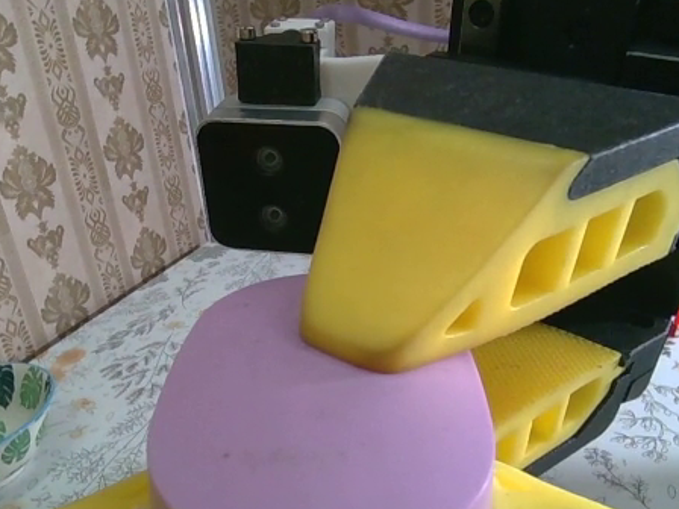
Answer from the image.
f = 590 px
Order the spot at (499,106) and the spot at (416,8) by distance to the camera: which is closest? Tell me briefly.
The spot at (499,106).

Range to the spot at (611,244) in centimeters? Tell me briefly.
About 8.8cm.

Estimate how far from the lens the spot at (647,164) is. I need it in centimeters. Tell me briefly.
8.3cm, roughly.

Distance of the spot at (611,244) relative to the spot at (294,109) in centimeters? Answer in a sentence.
My estimate is 10.0cm.

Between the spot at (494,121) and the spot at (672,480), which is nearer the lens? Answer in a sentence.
The spot at (494,121) is closer to the camera.

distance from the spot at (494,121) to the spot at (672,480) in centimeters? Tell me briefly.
Roughly 38.0cm.

